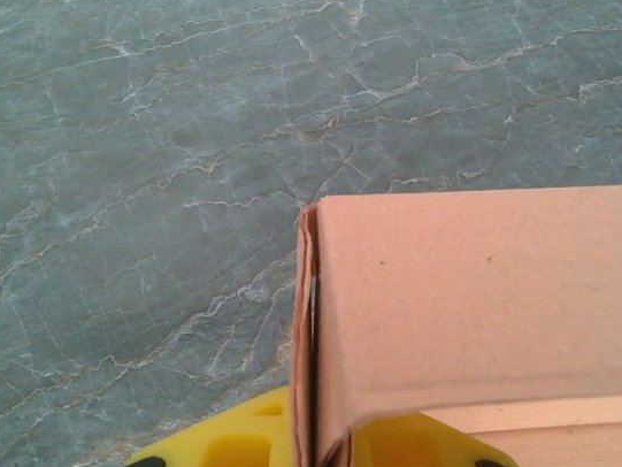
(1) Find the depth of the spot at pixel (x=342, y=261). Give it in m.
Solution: roughly 0.062 meters
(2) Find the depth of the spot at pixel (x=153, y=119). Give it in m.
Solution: roughly 0.238 meters
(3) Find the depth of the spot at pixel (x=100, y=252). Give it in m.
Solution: roughly 0.206 meters
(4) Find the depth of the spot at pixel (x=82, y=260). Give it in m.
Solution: roughly 0.204 meters
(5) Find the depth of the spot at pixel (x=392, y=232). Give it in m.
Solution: roughly 0.065 meters
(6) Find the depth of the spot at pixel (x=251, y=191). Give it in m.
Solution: roughly 0.222 meters
